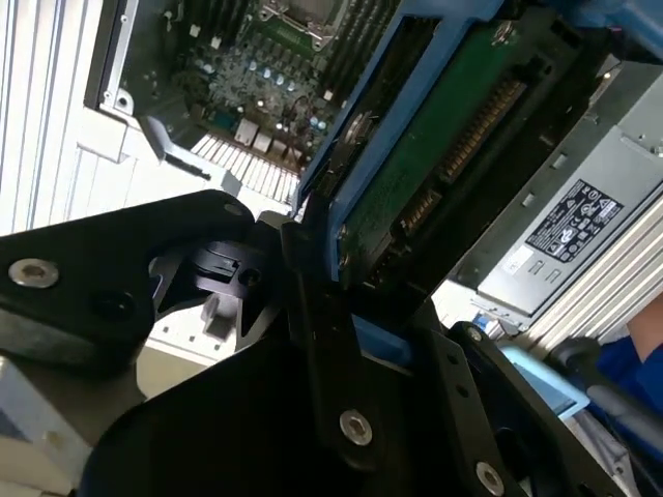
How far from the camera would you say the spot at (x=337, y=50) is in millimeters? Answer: It's 401 mm away.
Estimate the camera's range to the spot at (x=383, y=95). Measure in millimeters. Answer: I'd estimate 144 mm.
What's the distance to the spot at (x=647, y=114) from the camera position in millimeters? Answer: The spot at (x=647, y=114) sits about 294 mm away.
